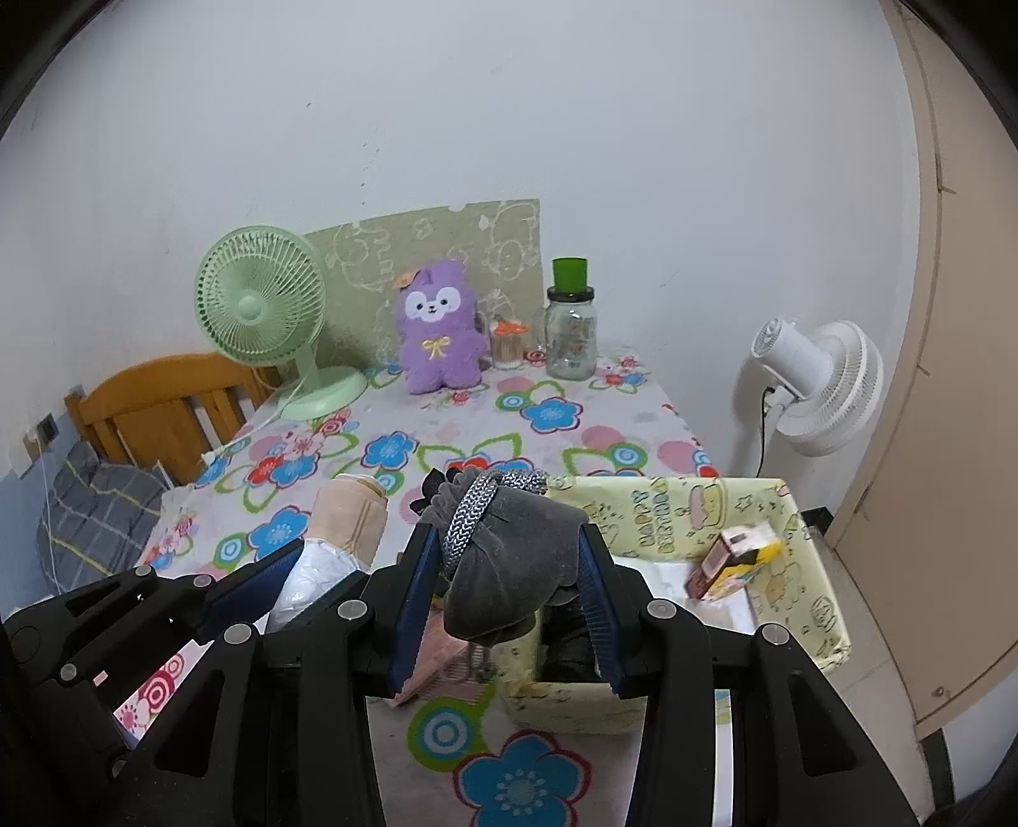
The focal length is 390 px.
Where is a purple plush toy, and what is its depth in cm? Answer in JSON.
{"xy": [439, 338], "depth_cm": 58.0}
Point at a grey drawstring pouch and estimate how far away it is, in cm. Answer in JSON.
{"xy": [516, 567], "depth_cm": 11.0}
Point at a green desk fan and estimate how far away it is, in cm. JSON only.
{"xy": [268, 312], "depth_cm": 44.4}
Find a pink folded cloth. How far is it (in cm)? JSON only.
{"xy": [439, 662], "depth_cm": 24.7}
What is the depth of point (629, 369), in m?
0.62
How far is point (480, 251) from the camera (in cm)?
62.5
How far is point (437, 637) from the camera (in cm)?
26.3
